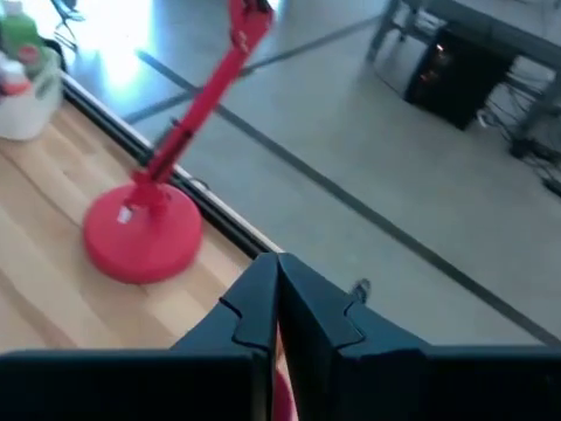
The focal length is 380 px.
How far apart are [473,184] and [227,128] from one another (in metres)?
1.382

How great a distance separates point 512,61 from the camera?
84.41 inches

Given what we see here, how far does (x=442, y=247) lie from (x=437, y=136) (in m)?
0.895

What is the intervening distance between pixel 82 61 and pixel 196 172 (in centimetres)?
109.2

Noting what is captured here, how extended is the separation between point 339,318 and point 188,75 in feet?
7.874

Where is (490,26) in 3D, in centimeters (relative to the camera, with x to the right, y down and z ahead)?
(117.1, -103.3, 220.9)

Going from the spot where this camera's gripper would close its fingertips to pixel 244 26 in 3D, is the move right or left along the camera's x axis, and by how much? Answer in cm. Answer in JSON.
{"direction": "left", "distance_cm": 3.7}

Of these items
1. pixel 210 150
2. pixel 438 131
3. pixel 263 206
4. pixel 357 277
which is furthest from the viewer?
pixel 438 131

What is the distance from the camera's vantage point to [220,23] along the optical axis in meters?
2.768

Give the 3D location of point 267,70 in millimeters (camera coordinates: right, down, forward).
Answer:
(-93, -912, 2471)

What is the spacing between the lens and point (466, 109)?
2416 mm

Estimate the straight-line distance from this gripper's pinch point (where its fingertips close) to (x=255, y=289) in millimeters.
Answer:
30

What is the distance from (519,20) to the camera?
2.437 m

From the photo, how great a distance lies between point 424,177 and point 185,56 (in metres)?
1.622

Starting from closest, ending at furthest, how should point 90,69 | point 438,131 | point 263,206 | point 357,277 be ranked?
point 357,277
point 263,206
point 90,69
point 438,131

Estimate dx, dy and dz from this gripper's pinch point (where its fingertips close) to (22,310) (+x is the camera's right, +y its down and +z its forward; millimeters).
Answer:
(-275, 89, 270)

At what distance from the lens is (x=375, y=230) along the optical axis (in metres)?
1.775

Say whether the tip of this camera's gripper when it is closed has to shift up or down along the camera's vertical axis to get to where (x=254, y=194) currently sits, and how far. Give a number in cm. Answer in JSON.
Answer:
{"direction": "up", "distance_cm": 9.0}

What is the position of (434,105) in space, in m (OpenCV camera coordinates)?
(0.978, -0.671, 2.511)

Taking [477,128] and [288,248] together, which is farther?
[477,128]

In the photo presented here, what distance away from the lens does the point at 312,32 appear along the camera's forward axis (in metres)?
2.988

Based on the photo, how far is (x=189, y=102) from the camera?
2075mm

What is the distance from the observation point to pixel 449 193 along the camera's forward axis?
2.067m

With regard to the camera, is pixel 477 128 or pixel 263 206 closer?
pixel 263 206

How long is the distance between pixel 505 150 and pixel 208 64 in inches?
76.03

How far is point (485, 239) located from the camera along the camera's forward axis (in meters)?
1.900

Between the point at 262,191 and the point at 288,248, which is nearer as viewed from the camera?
the point at 288,248
